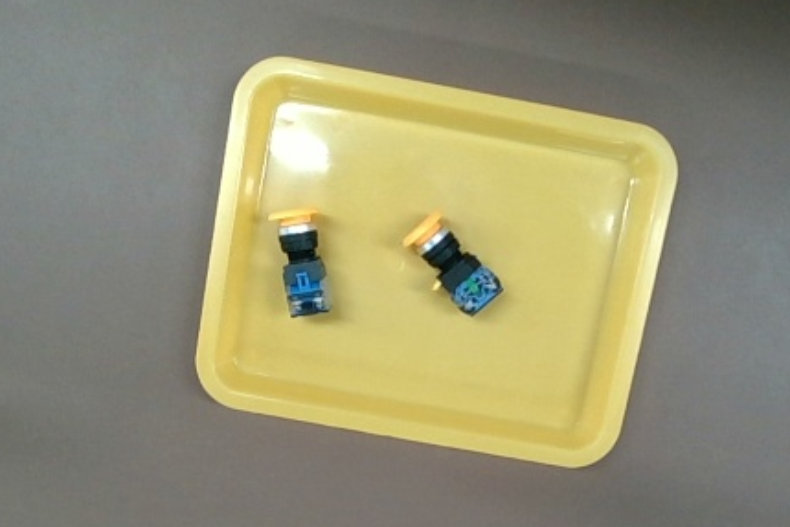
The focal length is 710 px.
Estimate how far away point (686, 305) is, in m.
0.57
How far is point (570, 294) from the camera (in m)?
0.57
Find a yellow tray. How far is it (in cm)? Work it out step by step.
Location: (557, 195)
Edge pixels: (216, 224), (648, 304)
Apparent size = sqrt((648 - 216)^2 + (304 - 224)^2) = 439 px
Real size ≈ 33.3 cm
Depth = focal length * real size / apparent size = 710 * 33.3 / 439 = 53.9 cm
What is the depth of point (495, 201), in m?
0.56
